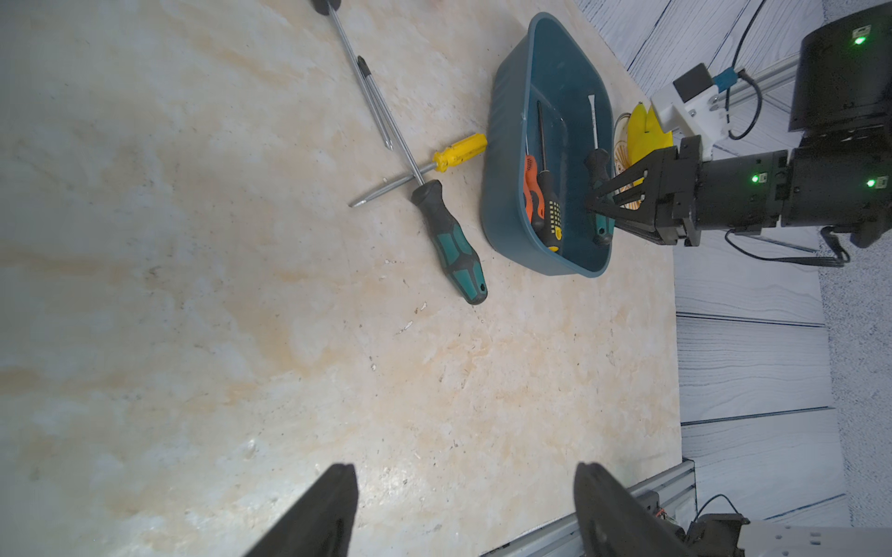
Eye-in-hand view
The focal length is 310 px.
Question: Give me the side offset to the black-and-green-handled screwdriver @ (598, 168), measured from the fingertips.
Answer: It's 151 millimetres right.

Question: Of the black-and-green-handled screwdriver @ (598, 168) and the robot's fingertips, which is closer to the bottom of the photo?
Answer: The robot's fingertips are nearer the bottom of the photo than the black-and-green-handled screwdriver @ (598, 168).

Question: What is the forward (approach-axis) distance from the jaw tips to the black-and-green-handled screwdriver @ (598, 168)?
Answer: 287 millimetres ahead.

